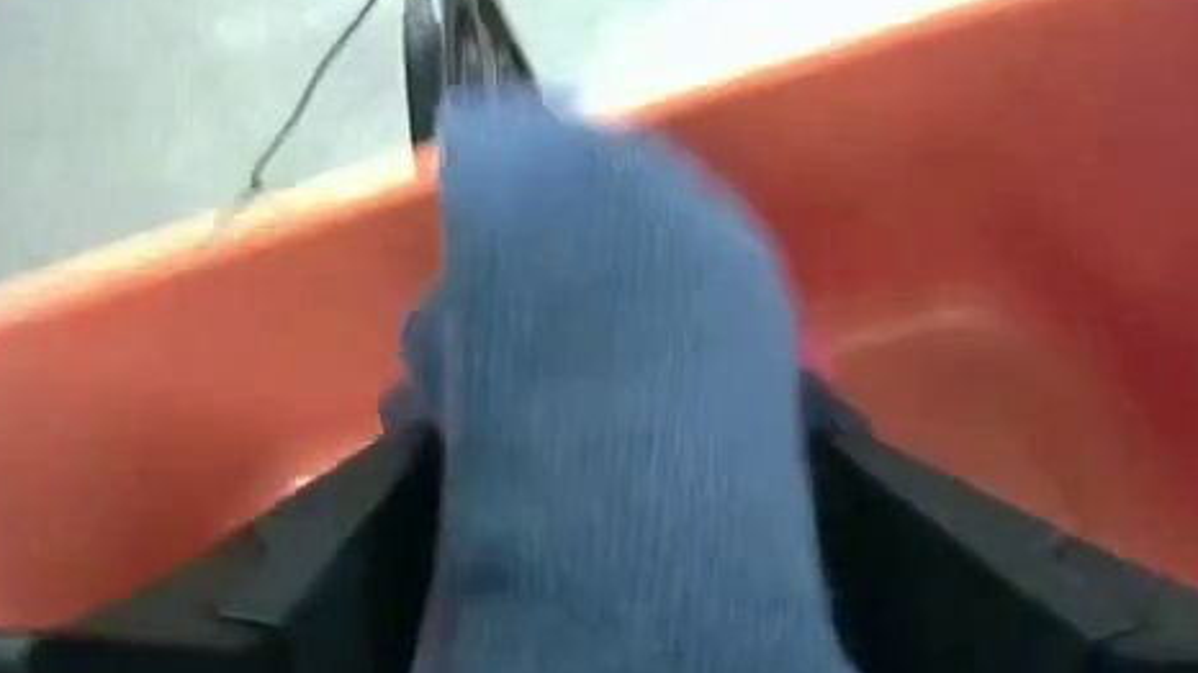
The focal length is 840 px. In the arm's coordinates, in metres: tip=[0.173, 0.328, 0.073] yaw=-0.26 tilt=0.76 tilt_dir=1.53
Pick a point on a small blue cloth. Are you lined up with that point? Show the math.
Small blue cloth: at (607, 450)
Spot straight below the gripper: (625, 474)
Error right in the picture ≈ 0.002 m
Error up in the picture ≈ -0.005 m (as if seen from straight overhead; perspective puts the point's pixel above the landing spot)
Picture right, in the arm's axes = (cos(yaw), sin(yaw)) = (cos(-0.26), sin(-0.26)) = (0.966, -0.257)
Picture up, in the arm's axes = (-sin(yaw), cos(yaw)) = (0.257, 0.966)
Move = error right × picture right + error up × picture up = 0.002 × (0.966, -0.257) + (-0.005) × (0.257, 0.966) = (0.001, -0.005) m
Goal = tip + move = (0.173, 0.328) + (0.001, -0.005) = (0.174, 0.323) m
Length of the move = √(0.001² + (-0.005)²) = 0.005 m
Lined up (within 0.02 m)? 0.005 < 0.02, so yes
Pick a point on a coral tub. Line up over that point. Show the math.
Coral tub: at (1057, 245)
Spot straight below the gripper: (625, 474)
Error right in the picture ≈ 0.068 m
Error up in the picture ≈ 0.038 m
Picture right, in the arm's axes = (cos(yaw), sin(yaw)) = (cos(-0.26), sin(-0.26)) = (0.966, -0.257)
Picture up, in the arm's axes = (-sin(yaw), cos(yaw)) = (0.257, 0.966)
Move = error right × picture right + error up × picture up = 0.068 × (0.966, -0.257) + 0.038 × (0.257, 0.966) = (0.075, 0.019) m
Goal = tip + move = (0.173, 0.328) + (0.075, 0.019) = (0.248, 0.347) m
Length of the move = √(0.075² + 0.019²) = 0.077 m
Lined up before the move (within 0.02 m)? 0.077 ≥ 0.02, so no
